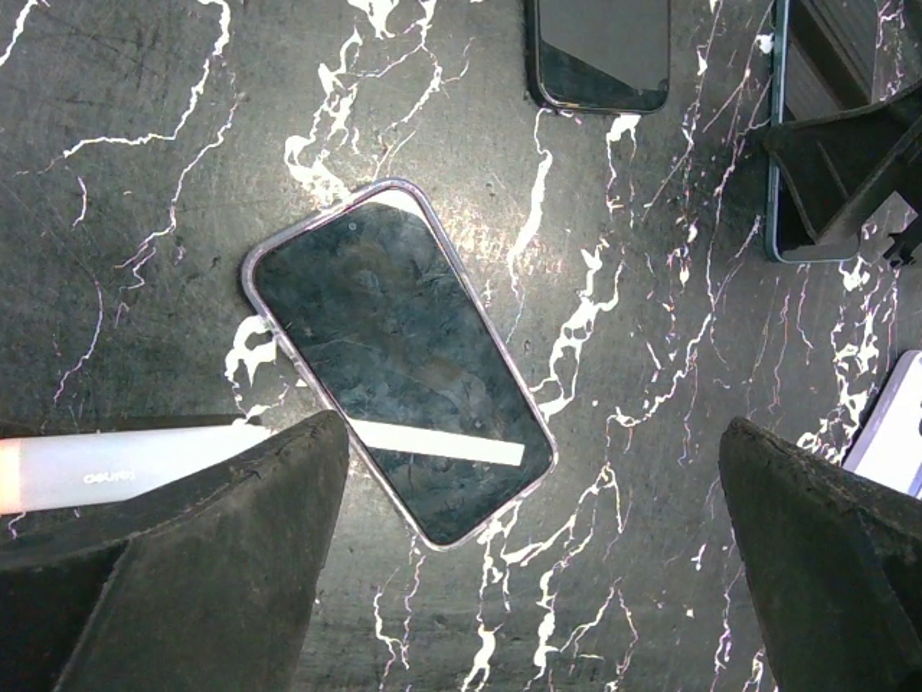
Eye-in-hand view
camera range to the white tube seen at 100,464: 0.203 metres.
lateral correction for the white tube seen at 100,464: Left.
